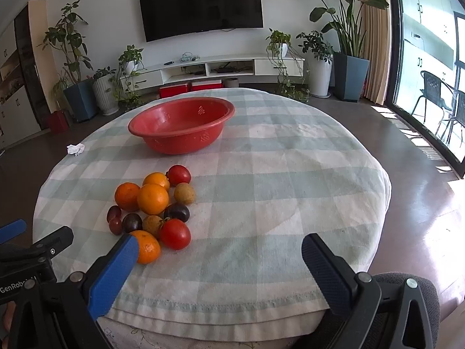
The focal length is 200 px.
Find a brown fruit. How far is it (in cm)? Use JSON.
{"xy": [183, 192], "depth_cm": 23.9}
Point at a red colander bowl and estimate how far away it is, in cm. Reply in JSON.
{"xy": [183, 116], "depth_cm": 42.2}
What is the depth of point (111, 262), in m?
0.076
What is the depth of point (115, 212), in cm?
23.1
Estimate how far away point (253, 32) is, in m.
1.783
